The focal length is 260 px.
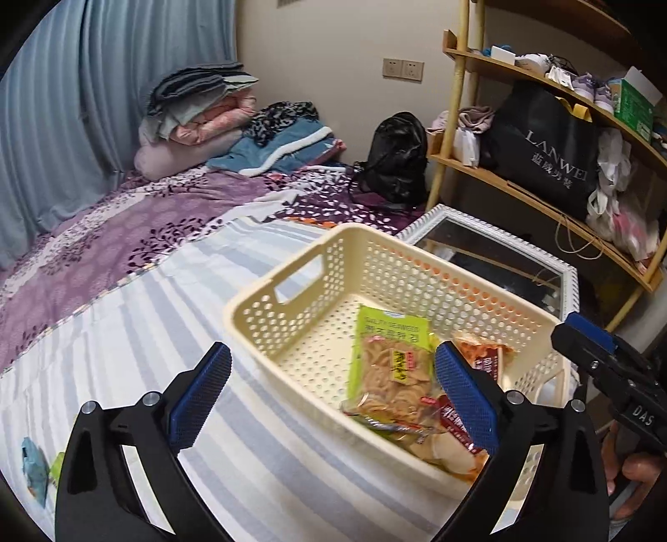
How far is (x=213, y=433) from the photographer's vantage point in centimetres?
20.2

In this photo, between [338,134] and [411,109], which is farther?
[338,134]

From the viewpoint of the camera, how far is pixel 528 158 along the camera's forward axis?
43.7 cm

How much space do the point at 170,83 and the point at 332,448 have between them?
1280mm

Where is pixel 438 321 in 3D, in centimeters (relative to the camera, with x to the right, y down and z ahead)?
(13.1, 5.8, 28.8)

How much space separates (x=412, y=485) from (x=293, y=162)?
3.607 ft

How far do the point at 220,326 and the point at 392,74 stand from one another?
1045 millimetres

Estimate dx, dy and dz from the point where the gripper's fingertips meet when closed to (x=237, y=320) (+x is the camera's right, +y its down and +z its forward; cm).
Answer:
(-7.7, 0.5, 7.1)

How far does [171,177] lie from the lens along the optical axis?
0.978 metres

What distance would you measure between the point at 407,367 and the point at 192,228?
0.704 meters

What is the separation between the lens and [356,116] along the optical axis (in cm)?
98.4

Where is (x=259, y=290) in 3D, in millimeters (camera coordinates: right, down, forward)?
(-61, 15, 218)

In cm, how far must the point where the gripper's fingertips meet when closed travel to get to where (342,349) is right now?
16.7

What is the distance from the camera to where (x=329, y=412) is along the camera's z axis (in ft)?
0.456

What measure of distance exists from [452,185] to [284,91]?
0.999 metres

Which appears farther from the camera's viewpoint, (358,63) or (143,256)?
(358,63)

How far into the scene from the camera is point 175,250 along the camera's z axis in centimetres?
58.0

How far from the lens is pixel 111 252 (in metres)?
0.573

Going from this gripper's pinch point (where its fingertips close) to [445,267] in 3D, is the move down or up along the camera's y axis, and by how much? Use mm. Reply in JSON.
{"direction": "up", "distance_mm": 41}

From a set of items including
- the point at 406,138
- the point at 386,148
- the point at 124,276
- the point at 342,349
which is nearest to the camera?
the point at 342,349

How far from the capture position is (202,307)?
341 mm

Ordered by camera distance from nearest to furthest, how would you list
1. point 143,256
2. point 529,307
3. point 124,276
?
point 529,307, point 124,276, point 143,256

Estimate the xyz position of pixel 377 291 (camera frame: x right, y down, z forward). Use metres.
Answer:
(0.060, 0.023, 0.326)

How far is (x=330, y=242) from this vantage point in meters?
0.278

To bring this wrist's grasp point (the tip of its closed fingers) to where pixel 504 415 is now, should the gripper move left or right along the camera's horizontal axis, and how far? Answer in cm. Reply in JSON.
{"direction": "right", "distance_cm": 5.6}

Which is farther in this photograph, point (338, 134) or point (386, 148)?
point (338, 134)

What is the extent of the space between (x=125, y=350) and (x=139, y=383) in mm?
73
